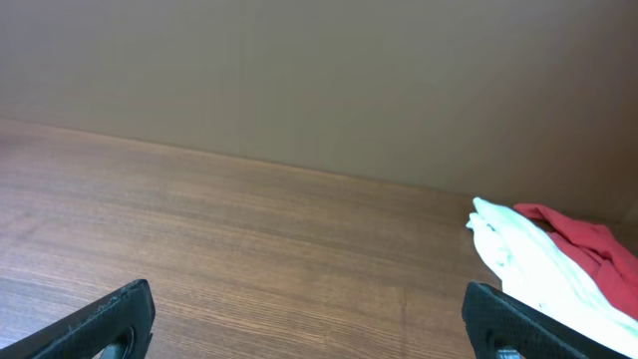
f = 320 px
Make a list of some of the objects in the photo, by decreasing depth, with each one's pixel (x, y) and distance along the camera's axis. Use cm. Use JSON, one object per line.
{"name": "red cloth", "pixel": [594, 247], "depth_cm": 44.1}
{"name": "white cloth", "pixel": [532, 270], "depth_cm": 38.1}

